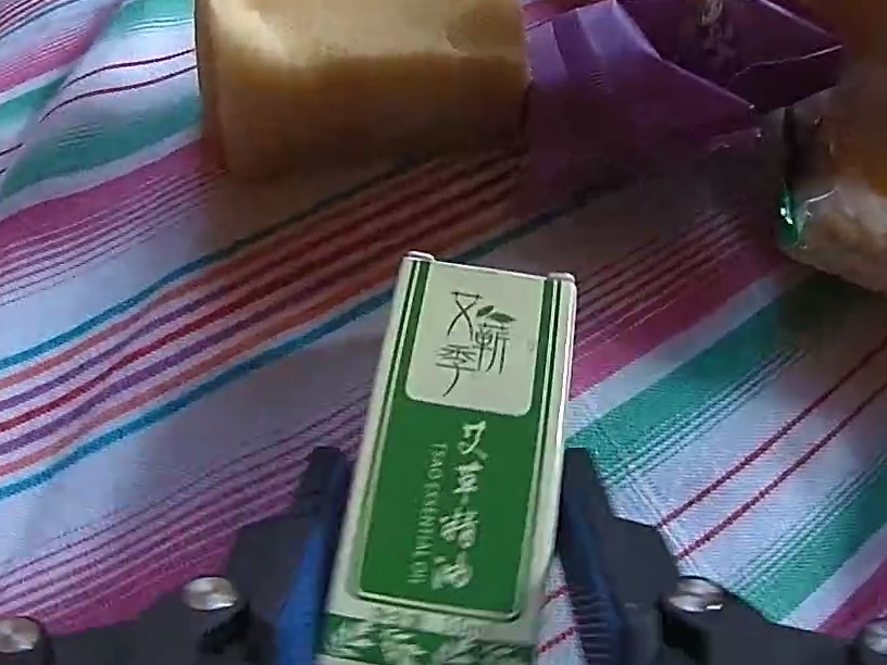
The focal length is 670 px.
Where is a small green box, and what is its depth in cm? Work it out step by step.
Pixel: (453, 500)
Opposite edges: (358, 460), (557, 493)
Span in the image = √((557 − 358)² + (493 − 460)²) = 202 px
Real span ≈ 3.0 cm
Depth = focal length × real span / span in the image = 670 × 3.0 / 202 = 10.0 cm
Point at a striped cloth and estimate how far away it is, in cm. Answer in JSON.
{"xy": [73, 353], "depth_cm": 14.0}
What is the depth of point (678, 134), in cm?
13.5
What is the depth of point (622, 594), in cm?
7.8
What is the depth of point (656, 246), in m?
0.151
